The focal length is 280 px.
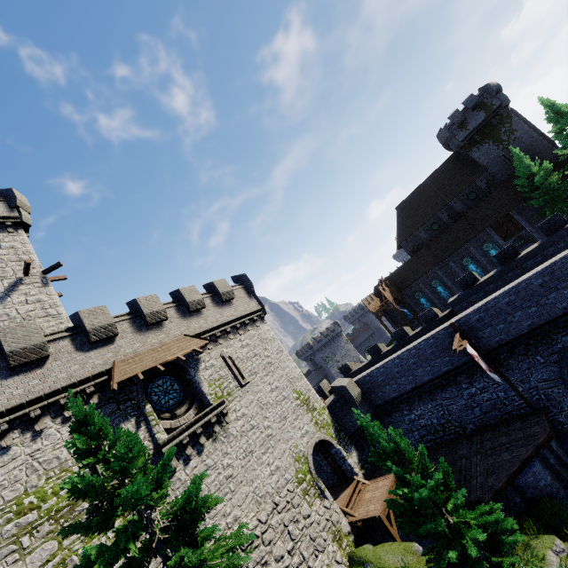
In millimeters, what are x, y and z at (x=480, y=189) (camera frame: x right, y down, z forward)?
(27341, -13146, 39500)

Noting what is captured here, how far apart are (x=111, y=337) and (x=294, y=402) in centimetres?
1253

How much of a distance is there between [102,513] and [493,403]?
22.2 m

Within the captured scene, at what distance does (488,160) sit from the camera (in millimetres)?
38469

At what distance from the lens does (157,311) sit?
17188 millimetres

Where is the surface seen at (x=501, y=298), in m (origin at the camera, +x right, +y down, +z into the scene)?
(13.32, 0.90, 17.36)

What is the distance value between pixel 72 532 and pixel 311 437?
1401cm

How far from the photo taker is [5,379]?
11.6 meters

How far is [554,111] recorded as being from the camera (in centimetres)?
3059

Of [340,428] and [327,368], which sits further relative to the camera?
[327,368]

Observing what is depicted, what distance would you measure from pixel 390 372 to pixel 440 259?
25.7m

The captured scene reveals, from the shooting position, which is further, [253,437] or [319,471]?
[319,471]

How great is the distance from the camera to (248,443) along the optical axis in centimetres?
1641

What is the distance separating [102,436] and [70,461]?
3.86 meters

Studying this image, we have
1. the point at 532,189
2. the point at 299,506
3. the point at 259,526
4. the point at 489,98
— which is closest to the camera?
the point at 259,526

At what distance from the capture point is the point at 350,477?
19.7 metres

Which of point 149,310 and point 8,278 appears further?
point 8,278

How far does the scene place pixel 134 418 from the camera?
13.8 meters

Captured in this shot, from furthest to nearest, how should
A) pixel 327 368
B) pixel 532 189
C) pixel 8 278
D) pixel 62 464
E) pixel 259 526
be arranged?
pixel 327 368
pixel 532 189
pixel 8 278
pixel 259 526
pixel 62 464

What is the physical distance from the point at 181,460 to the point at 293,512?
6.73 m

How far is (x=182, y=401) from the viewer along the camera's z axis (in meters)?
16.5

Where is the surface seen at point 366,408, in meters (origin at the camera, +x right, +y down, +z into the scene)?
(6.54, 9.93, 22.62)

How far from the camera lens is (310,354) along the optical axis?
243 ft
